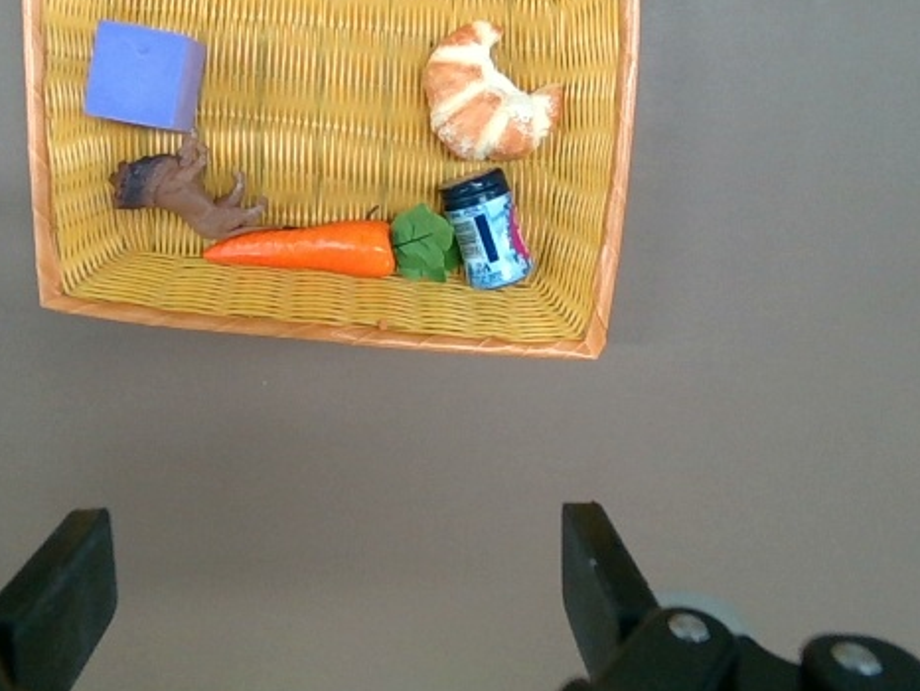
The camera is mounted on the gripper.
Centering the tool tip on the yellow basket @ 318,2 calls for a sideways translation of 1.5 in left.
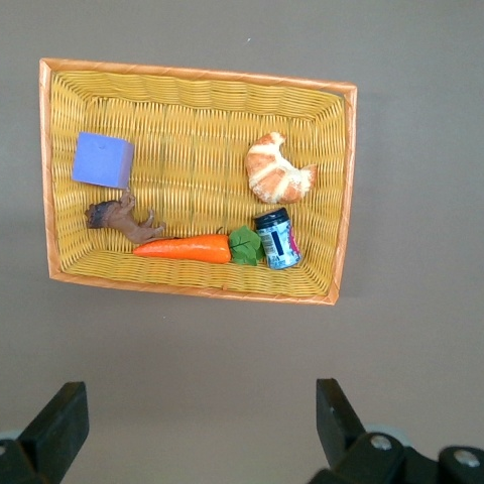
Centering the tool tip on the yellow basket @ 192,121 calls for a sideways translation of 1.5 in left.
